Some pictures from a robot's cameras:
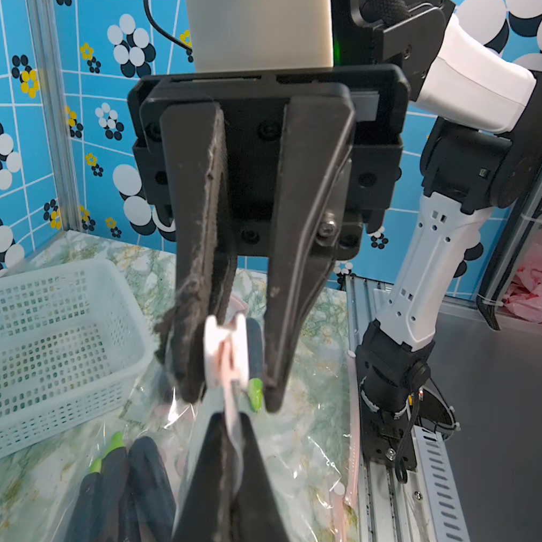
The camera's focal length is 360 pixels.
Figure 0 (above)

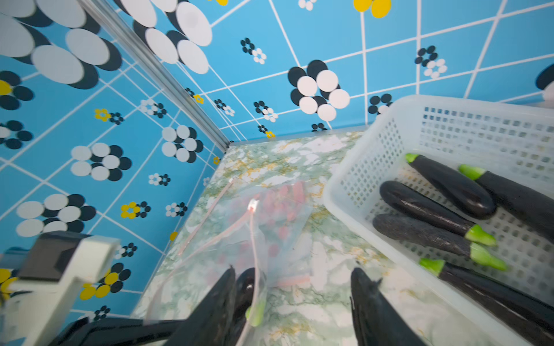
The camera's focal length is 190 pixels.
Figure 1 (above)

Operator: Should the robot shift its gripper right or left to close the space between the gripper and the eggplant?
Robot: Right
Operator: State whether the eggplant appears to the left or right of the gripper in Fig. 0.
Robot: Left
